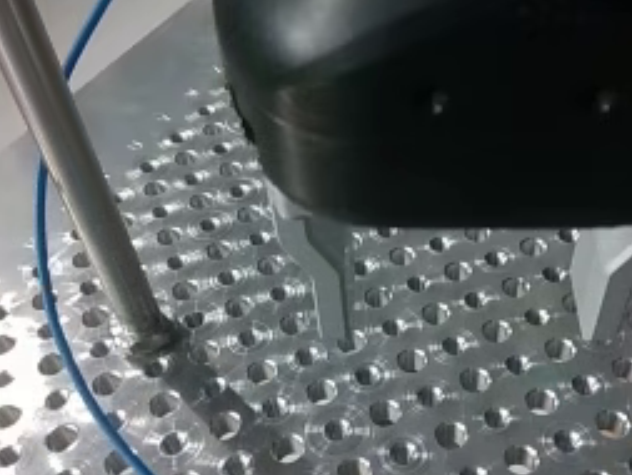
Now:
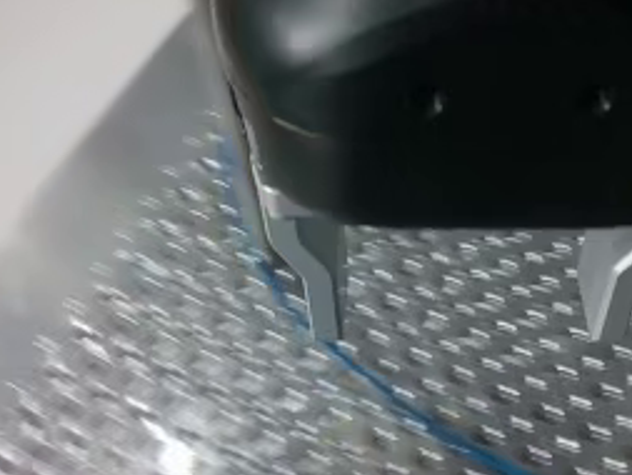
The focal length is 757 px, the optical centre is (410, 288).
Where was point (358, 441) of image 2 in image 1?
out of view
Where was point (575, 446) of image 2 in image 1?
out of view
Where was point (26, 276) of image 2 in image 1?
out of view
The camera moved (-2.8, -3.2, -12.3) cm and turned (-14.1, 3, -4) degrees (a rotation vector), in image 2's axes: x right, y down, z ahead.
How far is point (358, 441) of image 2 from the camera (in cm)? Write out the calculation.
Same point in image 1: out of view, so can't triangulate
Estimated depth ≈ 31.0 cm
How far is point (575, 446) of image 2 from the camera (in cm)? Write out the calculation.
Same point in image 1: out of view, so can't triangulate
Estimated depth ≈ 31.4 cm
